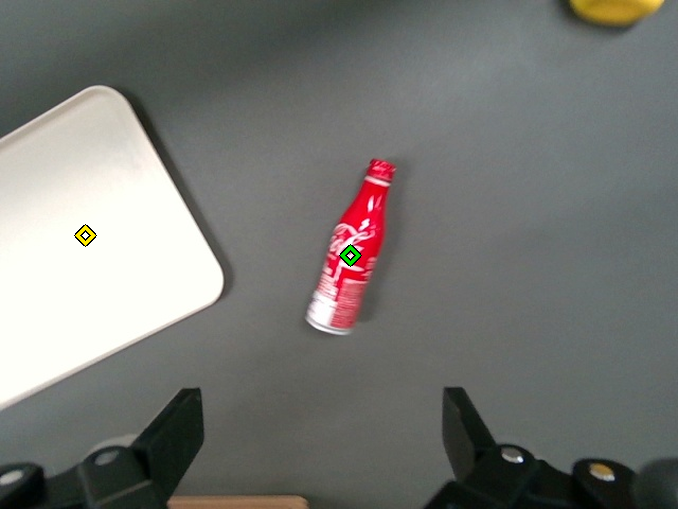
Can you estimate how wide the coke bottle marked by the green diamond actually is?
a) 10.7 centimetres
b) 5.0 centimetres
b
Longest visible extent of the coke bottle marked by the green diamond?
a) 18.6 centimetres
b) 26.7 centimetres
a
